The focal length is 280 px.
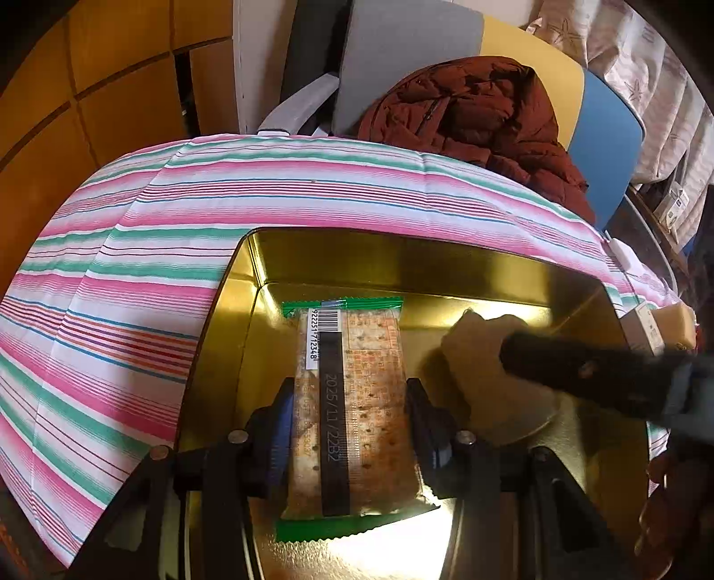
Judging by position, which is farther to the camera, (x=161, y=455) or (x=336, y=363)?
(x=336, y=363)

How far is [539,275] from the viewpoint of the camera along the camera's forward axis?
0.537 feet

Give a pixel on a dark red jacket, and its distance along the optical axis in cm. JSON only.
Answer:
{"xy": [473, 116], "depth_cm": 53.4}

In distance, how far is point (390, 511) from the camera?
77 millimetres

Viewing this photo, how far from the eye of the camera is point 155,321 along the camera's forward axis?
16.1 cm

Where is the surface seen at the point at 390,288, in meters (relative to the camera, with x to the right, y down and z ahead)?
(0.026, -0.017, 0.182)

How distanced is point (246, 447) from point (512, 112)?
2.693 feet

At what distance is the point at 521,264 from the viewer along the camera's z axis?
0.159 meters

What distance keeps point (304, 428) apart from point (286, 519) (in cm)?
3.7

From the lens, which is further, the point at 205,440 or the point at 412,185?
the point at 412,185

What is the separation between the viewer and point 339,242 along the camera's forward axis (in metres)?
0.153

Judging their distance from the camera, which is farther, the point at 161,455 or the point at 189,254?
the point at 189,254

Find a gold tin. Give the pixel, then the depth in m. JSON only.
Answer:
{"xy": [402, 259], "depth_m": 0.163}

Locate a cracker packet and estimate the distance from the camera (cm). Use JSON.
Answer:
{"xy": [350, 402], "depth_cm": 10.4}

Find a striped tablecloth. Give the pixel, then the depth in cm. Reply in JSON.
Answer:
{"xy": [134, 277], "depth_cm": 17.6}

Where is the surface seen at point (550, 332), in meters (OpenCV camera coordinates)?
(0.169, 0.016, 0.190)

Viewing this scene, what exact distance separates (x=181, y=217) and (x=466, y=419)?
0.938ft

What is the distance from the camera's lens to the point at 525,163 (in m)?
0.525

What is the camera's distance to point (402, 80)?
0.510 metres

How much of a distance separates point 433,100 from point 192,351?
0.773 metres

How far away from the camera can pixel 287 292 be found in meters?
0.177
